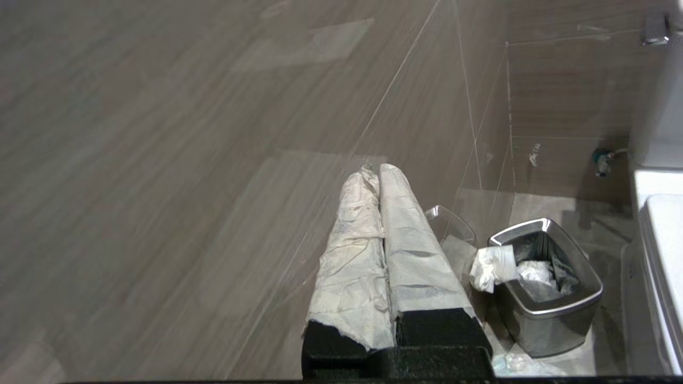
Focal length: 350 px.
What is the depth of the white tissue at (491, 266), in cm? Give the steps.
Real size: about 8.6 cm
Endpoints: (487, 247), (496, 284)
Apparent size = sqrt((496 - 487)^2 + (284 - 247)^2) = 38 px
Distance from the camera = focal length * real size / apparent size = 350 * 8.6 / 38 = 79.2 cm
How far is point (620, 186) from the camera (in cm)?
103.1
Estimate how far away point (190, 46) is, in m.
0.169
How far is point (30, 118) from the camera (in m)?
0.122
